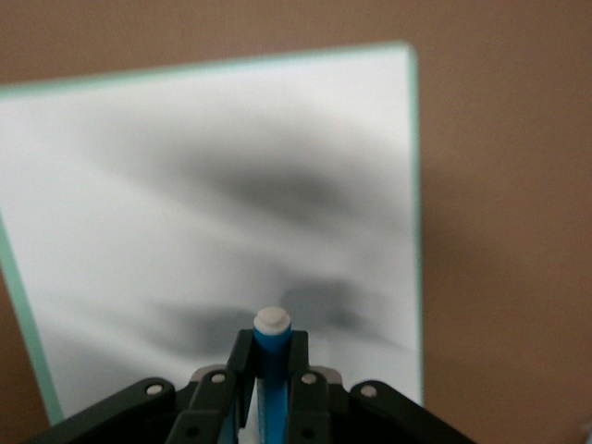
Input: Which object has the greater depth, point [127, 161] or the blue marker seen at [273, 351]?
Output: point [127, 161]
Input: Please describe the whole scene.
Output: A black two-fingered gripper holds a blue, pen-like object with a whitish end. Beyond it is a blurry white, flat surface with a pale green edge, lying on a plain brown background. Soft dark shadows fall across the white surface.
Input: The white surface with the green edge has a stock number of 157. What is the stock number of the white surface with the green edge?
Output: Stock number 157
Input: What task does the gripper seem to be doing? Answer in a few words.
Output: Holding a blue pen-like object over a white surface
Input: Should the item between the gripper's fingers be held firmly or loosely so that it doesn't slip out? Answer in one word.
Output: Firmly
